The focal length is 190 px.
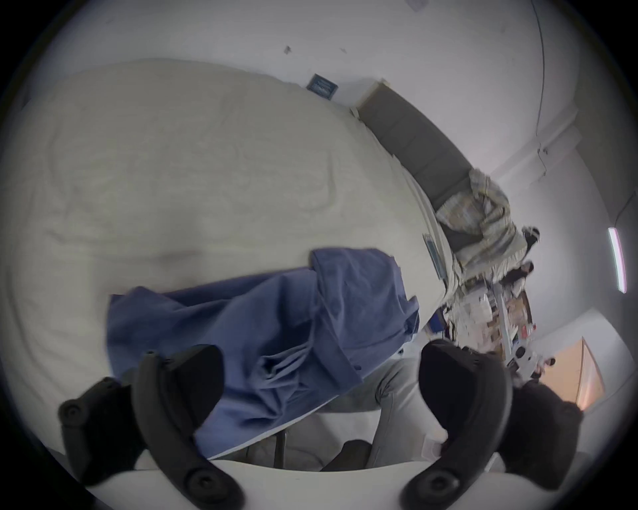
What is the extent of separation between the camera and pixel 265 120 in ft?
1.234

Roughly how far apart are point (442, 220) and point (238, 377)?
32.38 inches

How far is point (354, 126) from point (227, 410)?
104.5 centimetres

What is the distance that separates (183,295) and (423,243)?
2.107 feet

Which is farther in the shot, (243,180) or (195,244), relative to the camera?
(243,180)

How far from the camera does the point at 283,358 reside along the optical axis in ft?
0.577

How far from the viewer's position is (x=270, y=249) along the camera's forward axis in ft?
0.806

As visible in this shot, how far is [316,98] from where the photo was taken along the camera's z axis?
756mm

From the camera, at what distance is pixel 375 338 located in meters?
0.253

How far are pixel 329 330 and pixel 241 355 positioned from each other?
0.329ft

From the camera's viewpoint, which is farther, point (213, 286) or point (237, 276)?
point (237, 276)

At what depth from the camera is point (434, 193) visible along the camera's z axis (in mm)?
713

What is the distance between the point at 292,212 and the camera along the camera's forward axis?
0.296 m

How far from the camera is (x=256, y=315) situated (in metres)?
0.182

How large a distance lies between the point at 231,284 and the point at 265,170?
211mm

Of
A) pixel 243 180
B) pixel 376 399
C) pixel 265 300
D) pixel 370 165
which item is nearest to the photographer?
pixel 265 300

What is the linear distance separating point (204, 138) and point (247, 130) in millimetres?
105

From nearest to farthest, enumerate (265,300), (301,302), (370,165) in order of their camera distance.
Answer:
(265,300) → (301,302) → (370,165)

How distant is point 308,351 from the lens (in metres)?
0.196

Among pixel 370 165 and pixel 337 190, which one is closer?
pixel 337 190

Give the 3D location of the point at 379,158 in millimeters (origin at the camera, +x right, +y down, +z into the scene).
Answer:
(243, -396, 681)

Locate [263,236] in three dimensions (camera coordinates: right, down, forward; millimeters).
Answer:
(-75, -26, 247)

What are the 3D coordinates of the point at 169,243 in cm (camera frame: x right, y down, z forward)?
(-16.5, -1.4, 16.8)
